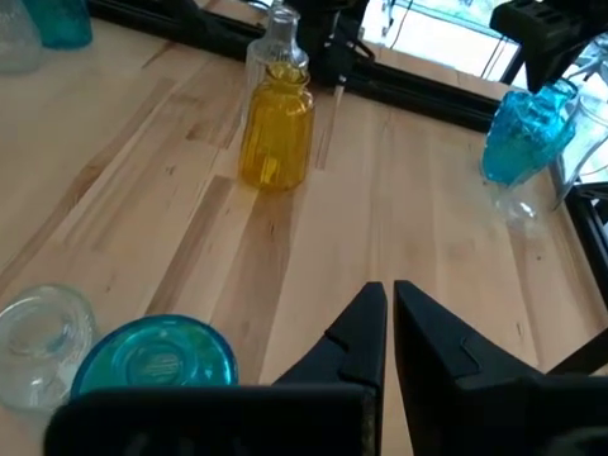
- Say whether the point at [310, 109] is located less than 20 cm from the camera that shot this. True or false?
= False
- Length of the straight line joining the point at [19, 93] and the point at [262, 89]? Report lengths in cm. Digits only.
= 25.1
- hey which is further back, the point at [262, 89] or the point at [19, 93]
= point at [19, 93]
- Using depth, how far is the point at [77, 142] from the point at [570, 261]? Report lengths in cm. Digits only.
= 50.5
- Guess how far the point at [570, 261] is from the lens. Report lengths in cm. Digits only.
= 41.5
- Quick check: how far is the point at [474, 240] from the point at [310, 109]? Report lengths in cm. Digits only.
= 21.1
